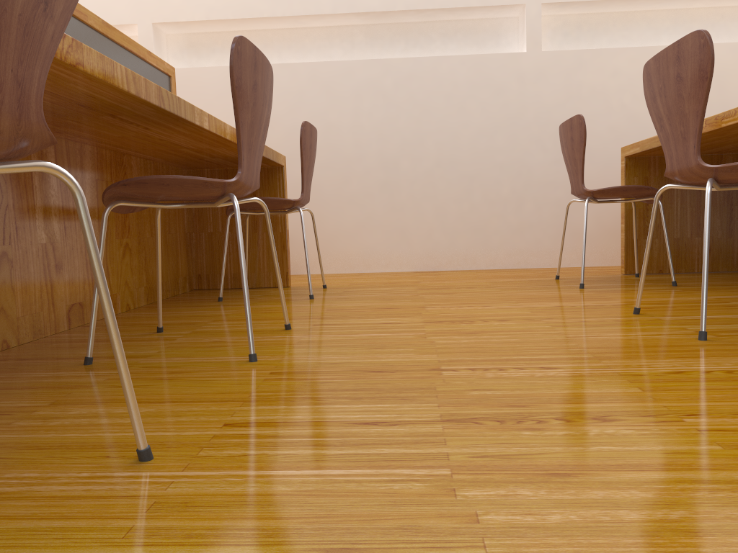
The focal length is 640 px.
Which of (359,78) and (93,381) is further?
(359,78)

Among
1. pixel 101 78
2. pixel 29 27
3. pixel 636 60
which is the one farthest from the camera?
pixel 636 60

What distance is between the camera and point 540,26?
139 inches

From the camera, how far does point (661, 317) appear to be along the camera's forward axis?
1750 mm

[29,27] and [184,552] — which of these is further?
[29,27]

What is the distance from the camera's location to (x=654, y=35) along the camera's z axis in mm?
3717

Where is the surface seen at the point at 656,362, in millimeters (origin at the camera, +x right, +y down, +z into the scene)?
(550, 165, 1223)

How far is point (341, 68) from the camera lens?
3617mm

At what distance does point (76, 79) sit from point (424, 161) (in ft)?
8.67

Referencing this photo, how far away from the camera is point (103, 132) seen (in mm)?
1763

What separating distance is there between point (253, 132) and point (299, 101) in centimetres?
228

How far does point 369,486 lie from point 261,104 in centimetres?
106

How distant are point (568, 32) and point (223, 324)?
2.91m

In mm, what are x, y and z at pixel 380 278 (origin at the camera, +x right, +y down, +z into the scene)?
(58, 9, 3304)

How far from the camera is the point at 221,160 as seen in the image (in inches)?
103

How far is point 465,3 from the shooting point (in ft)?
11.6

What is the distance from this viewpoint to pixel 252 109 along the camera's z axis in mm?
1440

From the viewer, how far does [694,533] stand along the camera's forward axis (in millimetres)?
564

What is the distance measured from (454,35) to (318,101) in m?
0.91

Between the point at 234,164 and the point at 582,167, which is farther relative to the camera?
the point at 234,164

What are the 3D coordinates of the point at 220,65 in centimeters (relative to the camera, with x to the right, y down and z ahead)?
(-90, -128, 387)

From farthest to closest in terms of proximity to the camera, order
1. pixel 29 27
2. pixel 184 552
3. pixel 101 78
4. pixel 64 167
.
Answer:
pixel 64 167, pixel 101 78, pixel 29 27, pixel 184 552

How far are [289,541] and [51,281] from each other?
4.87 ft
